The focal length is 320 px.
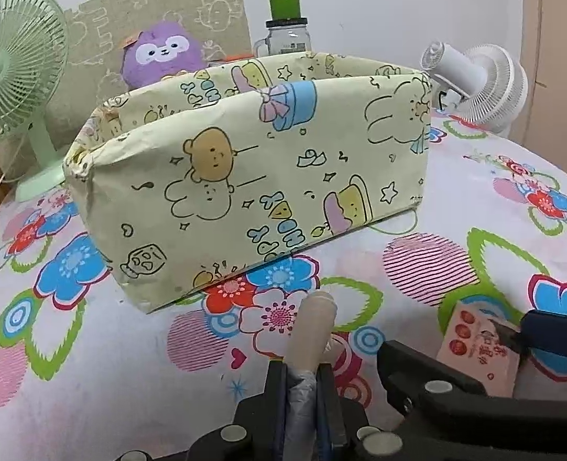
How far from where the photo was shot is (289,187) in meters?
0.158

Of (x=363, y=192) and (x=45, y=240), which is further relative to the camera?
(x=45, y=240)

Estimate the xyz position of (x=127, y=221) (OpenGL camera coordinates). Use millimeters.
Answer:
(-66, 6, -127)

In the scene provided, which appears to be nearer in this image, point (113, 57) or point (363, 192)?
point (363, 192)

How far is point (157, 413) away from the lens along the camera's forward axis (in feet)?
0.393

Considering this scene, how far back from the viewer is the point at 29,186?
383 millimetres

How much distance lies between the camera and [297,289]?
17.1 centimetres

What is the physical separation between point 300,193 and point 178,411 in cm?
12.0

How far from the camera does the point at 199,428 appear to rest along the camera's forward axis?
113mm

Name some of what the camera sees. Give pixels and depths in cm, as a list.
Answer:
- beige roll (311, 335): 11.7 cm
- white fan (481, 78): 63.7 cm
- pack (481, 349): 11.5 cm
- green-lidded jar (287, 29): 48.2 cm
- purple plush (164, 52): 45.0 cm
- yellow cartoon-print bin (251, 168): 14.1 cm

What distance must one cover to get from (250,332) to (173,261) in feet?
0.169

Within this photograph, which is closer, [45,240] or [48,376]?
[48,376]

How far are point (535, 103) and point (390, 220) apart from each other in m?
1.237

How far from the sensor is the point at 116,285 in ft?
0.629

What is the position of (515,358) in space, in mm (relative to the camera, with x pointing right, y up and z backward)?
(105, -53, -109)

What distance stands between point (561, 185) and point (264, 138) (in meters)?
0.316

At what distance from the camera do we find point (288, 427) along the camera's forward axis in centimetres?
9.1

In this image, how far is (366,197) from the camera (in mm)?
185
